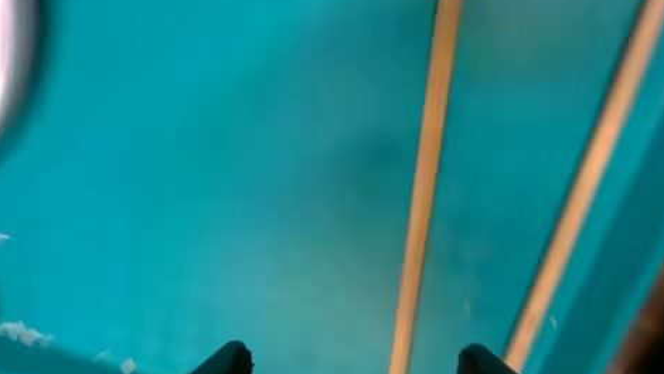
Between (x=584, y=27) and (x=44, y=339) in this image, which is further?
(x=44, y=339)

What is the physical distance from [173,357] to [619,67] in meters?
0.213

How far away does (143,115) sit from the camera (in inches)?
7.05

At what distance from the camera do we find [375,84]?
16.0cm

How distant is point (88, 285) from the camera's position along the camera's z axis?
0.683 feet

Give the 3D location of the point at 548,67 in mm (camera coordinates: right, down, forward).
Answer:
(71, -39, 148)

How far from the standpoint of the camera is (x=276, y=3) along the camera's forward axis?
0.158 meters

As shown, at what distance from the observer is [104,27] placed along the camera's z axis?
0.172m

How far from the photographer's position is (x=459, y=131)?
159 mm

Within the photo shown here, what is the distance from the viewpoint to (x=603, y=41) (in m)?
0.143

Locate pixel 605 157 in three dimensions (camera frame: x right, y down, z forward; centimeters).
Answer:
(9.2, -1.0, 15.0)

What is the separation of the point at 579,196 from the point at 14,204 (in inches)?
8.96

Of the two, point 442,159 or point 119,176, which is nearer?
point 442,159

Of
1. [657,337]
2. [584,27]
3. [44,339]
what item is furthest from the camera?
[44,339]

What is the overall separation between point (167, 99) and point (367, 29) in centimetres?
7.9

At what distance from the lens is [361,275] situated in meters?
0.182

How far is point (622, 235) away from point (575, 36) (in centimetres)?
7.0

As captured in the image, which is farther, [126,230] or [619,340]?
[126,230]

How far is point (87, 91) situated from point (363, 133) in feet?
0.352

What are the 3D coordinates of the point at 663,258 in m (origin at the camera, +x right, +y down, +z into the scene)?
(0.109, 0.023, 0.144)

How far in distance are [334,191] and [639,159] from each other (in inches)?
4.18

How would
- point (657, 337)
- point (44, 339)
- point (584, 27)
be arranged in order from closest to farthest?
point (584, 27), point (657, 337), point (44, 339)

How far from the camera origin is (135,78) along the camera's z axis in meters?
0.175
